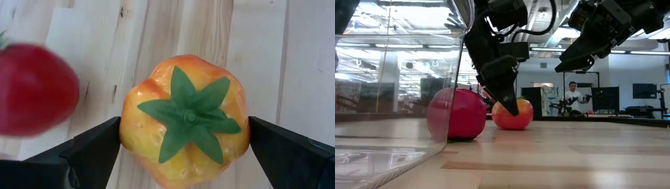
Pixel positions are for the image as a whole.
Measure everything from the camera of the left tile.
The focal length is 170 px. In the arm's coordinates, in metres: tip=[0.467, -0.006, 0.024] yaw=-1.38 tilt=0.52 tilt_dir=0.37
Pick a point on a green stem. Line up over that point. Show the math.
Green stem: pixel (183, 121)
Where the gripper would land: (184, 125)
Error right in the image ≈ 0.000 m
Error up in the image ≈ 0.002 m
Image right, in the arm's axes = (cos(yaw), sin(yaw)) = (cos(-1.38), sin(-1.38)) = (0.190, -0.982)
Image up, in the arm's axes = (-sin(yaw), cos(yaw)) = (0.982, 0.190)
Move = error right × image right + error up × image up = 0.000 × (0.190, -0.982) + 0.002 × (0.982, 0.190) = (0.002, 0.000) m
Goal = tip + move = (0.467, -0.006) + (0.002, 0.000) = (0.469, -0.006) m
Length of the move = √(0.002² + 0.000²) = 0.002 m
Lined up already (within 0.02 m)? 0.002 < 0.02, so yes
